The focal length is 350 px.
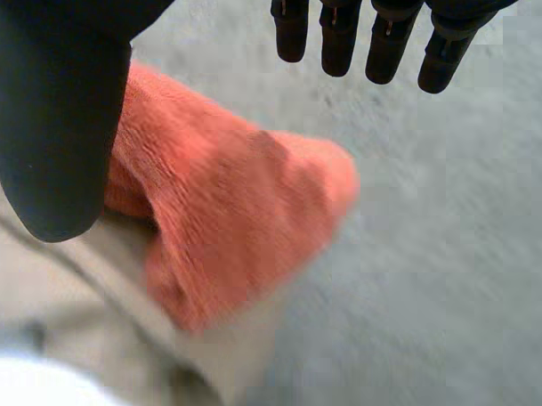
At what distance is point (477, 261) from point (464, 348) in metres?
0.157

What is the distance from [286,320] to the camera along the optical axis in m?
0.629

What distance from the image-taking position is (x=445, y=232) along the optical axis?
56.8 centimetres

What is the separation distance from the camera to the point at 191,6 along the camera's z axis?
0.547 metres

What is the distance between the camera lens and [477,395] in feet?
2.002

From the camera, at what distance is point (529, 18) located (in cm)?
49.8

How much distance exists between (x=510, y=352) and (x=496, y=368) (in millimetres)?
37

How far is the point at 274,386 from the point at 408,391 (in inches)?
9.50

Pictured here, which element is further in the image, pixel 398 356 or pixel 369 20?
pixel 398 356

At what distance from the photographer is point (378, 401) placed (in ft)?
2.086

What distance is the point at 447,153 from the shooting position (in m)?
0.545

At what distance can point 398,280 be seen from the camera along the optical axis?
590 millimetres

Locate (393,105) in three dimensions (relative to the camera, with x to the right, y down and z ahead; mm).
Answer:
(191, -152, 541)

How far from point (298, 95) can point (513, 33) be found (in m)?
0.326

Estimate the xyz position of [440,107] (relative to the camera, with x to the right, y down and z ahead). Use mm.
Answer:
(262, -147, 534)

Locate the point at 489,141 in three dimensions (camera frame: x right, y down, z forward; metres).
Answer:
(0.337, -0.096, 0.535)

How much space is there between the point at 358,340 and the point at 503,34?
0.537 m

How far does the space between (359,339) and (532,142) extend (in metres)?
0.424

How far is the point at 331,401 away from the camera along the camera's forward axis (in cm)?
64.8
